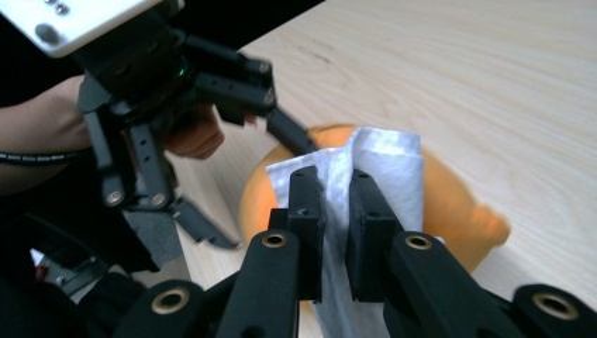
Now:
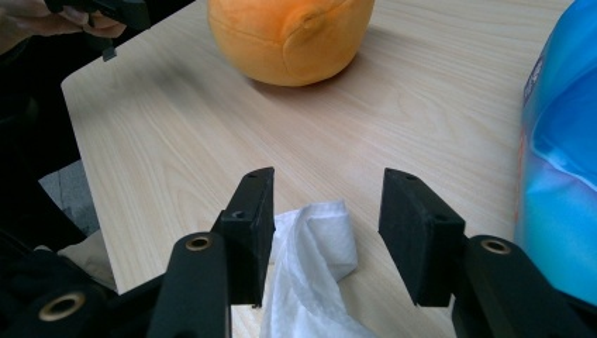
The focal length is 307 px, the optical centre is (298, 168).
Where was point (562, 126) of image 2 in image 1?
out of view
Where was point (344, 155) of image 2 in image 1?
hidden
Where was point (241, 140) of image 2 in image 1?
hidden
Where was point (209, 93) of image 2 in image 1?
hidden
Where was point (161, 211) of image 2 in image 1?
hidden
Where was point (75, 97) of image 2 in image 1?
hidden
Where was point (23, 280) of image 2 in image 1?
[109, 312]
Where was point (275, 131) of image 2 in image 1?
hidden
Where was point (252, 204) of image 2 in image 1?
on the gripper
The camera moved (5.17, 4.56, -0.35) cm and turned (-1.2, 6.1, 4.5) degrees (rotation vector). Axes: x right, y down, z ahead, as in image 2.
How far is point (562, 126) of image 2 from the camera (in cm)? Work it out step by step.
Match in image 1: out of view, so can't triangulate
Depth by eye ≈ 12.3 cm
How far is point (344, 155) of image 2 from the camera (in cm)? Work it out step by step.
Match in image 1: hidden, so can't triangulate
Depth by eye ≈ 22.1 cm
